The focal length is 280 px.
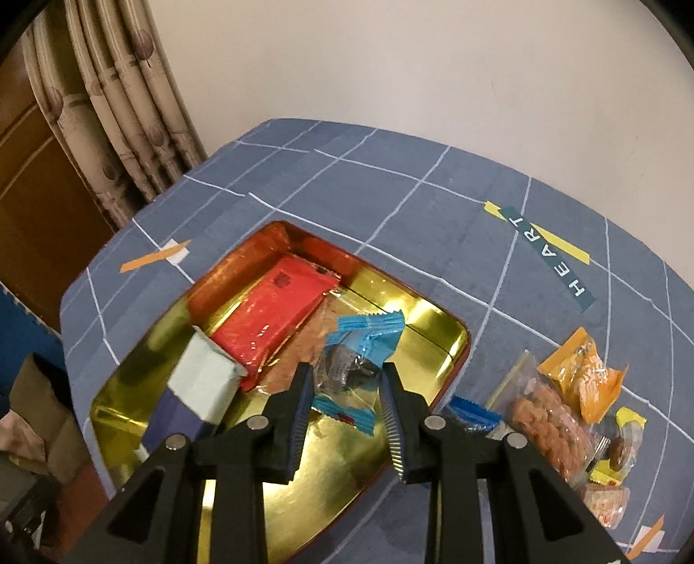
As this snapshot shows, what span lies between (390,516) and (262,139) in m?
0.56

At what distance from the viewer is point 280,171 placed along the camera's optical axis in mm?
364

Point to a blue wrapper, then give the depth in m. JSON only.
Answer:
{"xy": [473, 413], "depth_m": 0.140}

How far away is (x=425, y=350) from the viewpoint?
0.18 metres

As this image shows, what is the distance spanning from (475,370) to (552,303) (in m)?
0.10

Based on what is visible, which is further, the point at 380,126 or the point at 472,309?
the point at 380,126

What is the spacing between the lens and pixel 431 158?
0.34m

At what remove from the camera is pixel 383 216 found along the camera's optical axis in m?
0.28

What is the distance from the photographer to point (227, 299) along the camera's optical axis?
0.22 meters

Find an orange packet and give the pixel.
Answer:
[584,377]

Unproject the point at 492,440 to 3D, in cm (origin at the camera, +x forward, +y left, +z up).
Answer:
(6.8, -4.6, -4.9)

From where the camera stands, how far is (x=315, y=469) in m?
0.15

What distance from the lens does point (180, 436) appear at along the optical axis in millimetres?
62

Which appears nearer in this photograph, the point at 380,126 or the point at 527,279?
the point at 527,279

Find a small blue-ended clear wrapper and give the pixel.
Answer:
(354, 368)

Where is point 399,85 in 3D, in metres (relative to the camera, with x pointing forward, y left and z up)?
(0.330, -0.077, 0.293)

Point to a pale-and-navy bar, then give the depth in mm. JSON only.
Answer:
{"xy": [201, 383], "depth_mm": 165}

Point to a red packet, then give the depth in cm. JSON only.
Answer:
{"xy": [271, 318], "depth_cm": 20.2}

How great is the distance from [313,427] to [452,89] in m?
0.41

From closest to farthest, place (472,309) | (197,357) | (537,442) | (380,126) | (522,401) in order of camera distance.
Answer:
1. (537,442)
2. (522,401)
3. (197,357)
4. (472,309)
5. (380,126)

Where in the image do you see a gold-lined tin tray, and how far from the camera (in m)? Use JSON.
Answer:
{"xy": [332, 485], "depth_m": 0.139}

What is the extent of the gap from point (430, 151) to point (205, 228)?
1.046 feet

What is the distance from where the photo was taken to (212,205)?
34.2 cm
